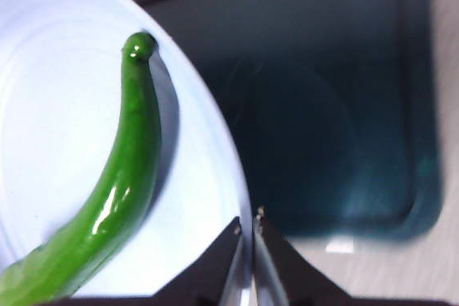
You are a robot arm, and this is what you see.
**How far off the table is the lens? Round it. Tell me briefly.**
It's 20 centimeters up.

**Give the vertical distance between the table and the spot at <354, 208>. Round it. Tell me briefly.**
It's 0 centimeters up.

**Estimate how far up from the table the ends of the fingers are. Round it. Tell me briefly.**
The drop is 9 centimeters.

